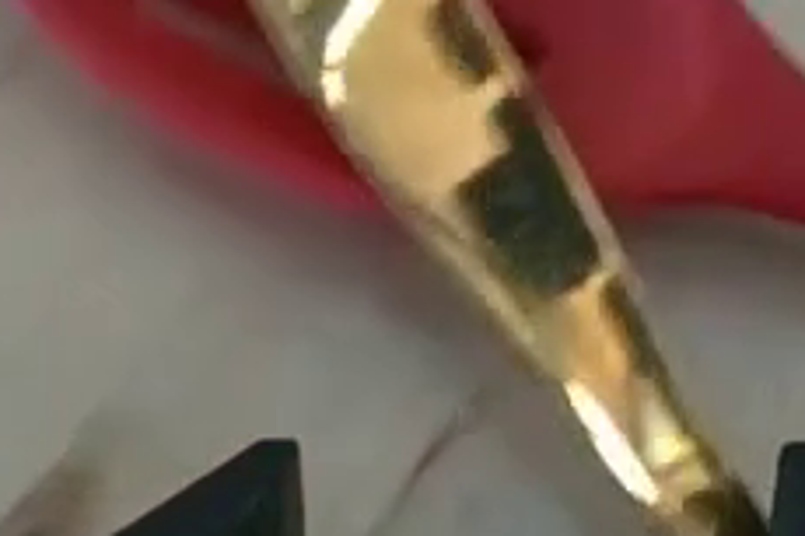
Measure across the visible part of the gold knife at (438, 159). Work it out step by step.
Actual size ≈ 1.8 cm
Endpoints: (381, 192), (540, 101)
Size in the image = √((540 - 381)² + (192 - 101)²) = 183 px
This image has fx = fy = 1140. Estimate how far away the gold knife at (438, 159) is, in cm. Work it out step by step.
Distance = focal length · actual size / size in the image = 1140 · 1.8 / 183 = 11.2 cm
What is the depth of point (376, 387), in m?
0.12
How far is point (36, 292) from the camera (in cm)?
12.0
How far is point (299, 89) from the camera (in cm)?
11.4
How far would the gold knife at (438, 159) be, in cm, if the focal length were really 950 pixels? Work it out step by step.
Distance = focal length · actual size / size in the image = 950 · 1.8 / 183 = 9.3 cm
